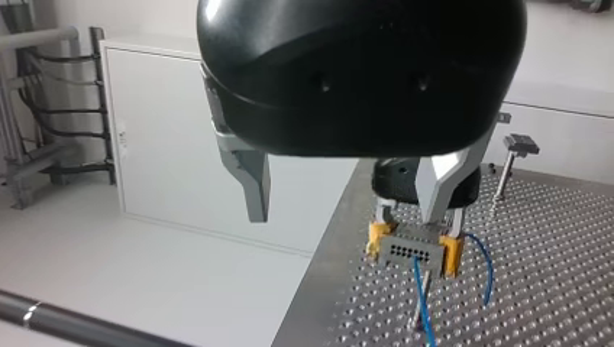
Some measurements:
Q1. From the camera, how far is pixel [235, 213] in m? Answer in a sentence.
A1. The distance from the camera to pixel [235, 213] is 1.74 m.

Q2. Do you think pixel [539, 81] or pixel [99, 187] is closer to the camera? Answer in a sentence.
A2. Comparing pixel [539, 81] with pixel [99, 187], the nearer to the camera is pixel [539, 81].

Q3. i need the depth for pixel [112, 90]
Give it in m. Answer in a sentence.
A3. As far as I can tell, pixel [112, 90] is 1.64 m from the camera.

